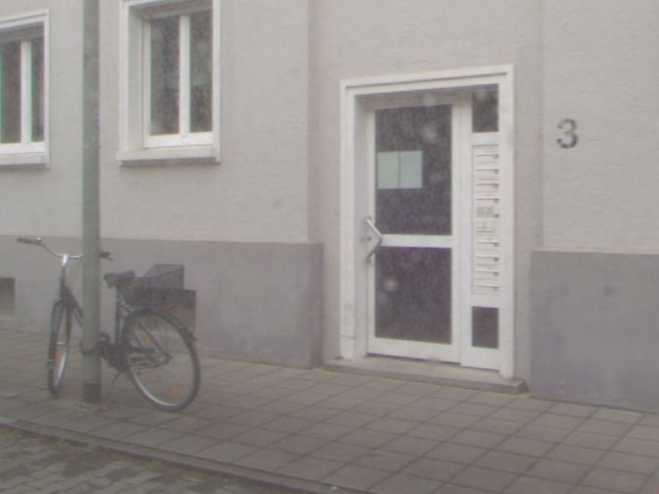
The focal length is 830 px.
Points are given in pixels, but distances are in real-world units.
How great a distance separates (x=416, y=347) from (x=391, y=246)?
32.7 inches

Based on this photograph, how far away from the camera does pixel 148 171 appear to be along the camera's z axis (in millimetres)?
8082

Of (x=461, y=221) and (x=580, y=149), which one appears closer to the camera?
(x=580, y=149)

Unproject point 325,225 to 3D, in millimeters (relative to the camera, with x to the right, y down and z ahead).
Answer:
(-25, -176, 7124)

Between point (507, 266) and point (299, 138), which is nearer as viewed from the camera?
point (507, 266)

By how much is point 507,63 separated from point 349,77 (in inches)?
55.3

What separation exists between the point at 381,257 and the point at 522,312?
142cm

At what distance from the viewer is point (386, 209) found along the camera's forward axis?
6.94 meters

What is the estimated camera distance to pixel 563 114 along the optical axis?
5.76 meters

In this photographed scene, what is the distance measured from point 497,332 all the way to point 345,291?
132 centimetres

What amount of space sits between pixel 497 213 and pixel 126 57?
407 centimetres

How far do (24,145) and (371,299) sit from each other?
4.72 metres

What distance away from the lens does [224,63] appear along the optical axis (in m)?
7.48

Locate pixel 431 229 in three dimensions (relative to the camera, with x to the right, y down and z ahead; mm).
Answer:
(836, -134, 6715)

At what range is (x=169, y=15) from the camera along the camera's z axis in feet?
26.6

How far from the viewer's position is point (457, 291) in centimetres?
663

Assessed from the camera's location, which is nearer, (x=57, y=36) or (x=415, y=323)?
(x=415, y=323)

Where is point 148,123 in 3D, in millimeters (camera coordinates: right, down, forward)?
(-1800, -1195, 8365)

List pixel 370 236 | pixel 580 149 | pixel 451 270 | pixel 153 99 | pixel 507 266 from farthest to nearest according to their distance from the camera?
pixel 153 99
pixel 370 236
pixel 451 270
pixel 507 266
pixel 580 149

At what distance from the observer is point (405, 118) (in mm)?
6831

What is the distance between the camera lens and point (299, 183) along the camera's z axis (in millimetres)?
7092

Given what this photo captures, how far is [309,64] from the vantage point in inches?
276

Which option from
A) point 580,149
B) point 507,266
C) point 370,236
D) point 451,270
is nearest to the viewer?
point 580,149
